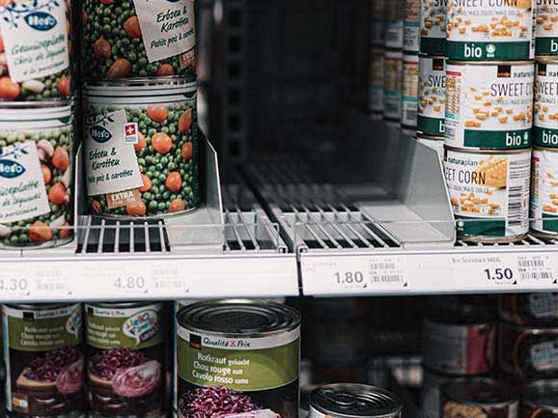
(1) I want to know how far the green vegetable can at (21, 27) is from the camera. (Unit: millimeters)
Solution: 1062 mm.
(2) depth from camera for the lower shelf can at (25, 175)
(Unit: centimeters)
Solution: 108.4 cm.
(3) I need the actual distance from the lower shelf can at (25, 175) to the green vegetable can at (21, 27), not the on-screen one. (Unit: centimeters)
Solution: 10.8 cm.
